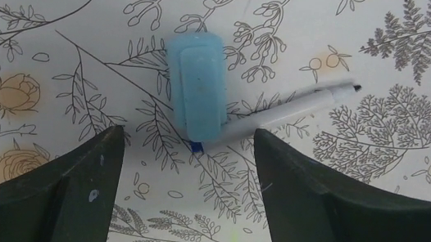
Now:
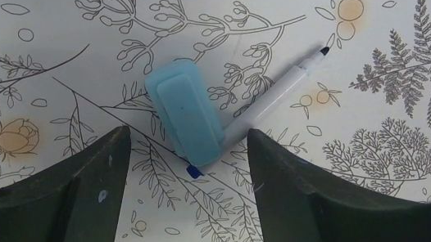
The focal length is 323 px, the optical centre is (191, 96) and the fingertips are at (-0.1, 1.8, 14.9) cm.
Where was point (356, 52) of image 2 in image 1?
[368, 15]
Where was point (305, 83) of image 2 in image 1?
[315, 46]
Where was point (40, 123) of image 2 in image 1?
[42, 78]
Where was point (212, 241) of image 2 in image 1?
[215, 205]
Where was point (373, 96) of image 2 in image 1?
[382, 62]
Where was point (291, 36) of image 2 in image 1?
out of view
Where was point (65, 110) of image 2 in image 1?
[68, 66]
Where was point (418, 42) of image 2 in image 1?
out of view
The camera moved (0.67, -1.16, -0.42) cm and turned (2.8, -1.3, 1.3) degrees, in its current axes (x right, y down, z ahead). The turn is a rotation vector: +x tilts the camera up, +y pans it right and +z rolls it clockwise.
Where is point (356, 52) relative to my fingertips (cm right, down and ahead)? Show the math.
Same point in image 1: (368, 15)
Lens distortion: small
Corrected for the turn = (368, 15) rotated by (-2.8, 1.3, -1.3) degrees = (374, 27)
Disparity in y = 27 - 52 = -25 px
Pixels from centre = 27 - 96 = -69 px
Depth = (focal length · move down - pixels from centre · move ahead) / disparity = (323 · (-1.16) - (-69) · (-0.42)) / (-25) = (-374.68 - 28.98) / (-25) = -403.66 / (-25) = 16.1 cm
Right of the camera = (x - centre x) · depth / focal length = (356 - 191) · 16.1 / 323 = 8.2 cm
Down from the camera = (y - centre y) · depth / focal length = (52 - 96) · 16.1 / 323 = -2.2 cm
From the fingertips = (right, down, depth) - fingertips = (8.2, -2.2, 16.1) - (-0.1, 1.8, 14.9) = (8.3, -4.0, 1.2) cm
Is that point where the fingertips would close? no
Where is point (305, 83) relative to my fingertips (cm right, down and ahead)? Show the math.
Same point in image 1: (315, 46)
Lens distortion: small
Corrected for the turn = (315, 46) rotated by (-2.8, 1.3, -1.3) degrees = (322, 59)
Disparity in y = 59 - 83 = -24 px
Pixels from centre = 59 - 96 = -37 px
Depth = (focal length · move down - pixels from centre · move ahead) / disparity = (323 · (-1.16) - (-37) · (-0.42)) / (-24) = (-374.68 - 15.54) / (-24) = -390.22 / (-24) = 16.3 cm
Right of the camera = (x - centre x) · depth / focal length = (305 - 191) · 16.3 / 323 = 5.8 cm
Down from the camera = (y - centre y) · depth / focal length = (83 - 96) · 16.3 / 323 = -0.7 cm
From the fingertips = (right, down, depth) - fingertips = (5.8, -0.7, 16.3) - (-0.1, 1.8, 14.9) = (5.9, -2.5, 1.4) cm
Is that point where the fingertips would close? no
